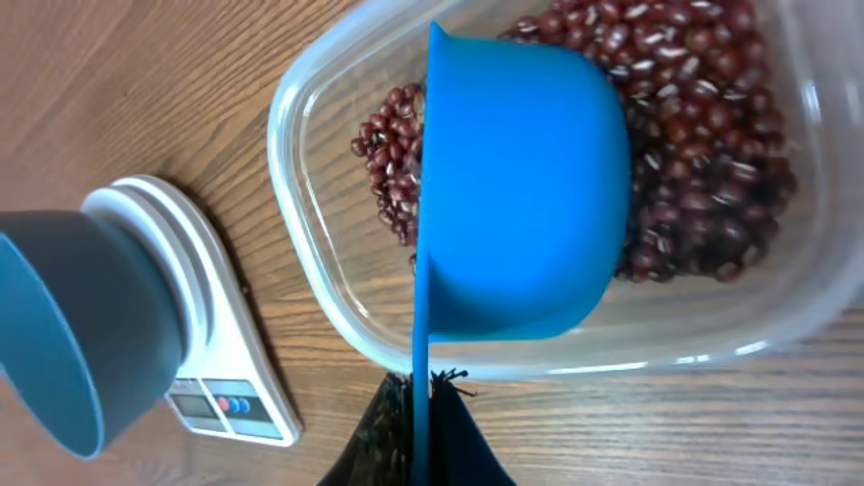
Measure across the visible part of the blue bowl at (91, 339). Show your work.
Physical size ≈ 15.4 cm
Opposite edges: (91, 218), (91, 458)
Size in the image = 458 - 218 = 240 px
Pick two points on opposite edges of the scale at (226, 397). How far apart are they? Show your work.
Physical size ≈ 21.9 cm
Opposite edges: (129, 176), (249, 441)
Size in the image = √((249 - 129)² + (441 - 176)²) = 291 px
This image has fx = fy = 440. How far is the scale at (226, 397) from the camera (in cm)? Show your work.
Depth = focal length · physical size / size in the image = 440 · 21.9 / 291 = 33.1 cm
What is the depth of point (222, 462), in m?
0.416
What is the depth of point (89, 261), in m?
0.245
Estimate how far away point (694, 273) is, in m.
0.118
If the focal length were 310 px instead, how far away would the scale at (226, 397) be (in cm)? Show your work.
Depth = focal length · physical size / size in the image = 310 · 21.9 / 291 = 23.3 cm
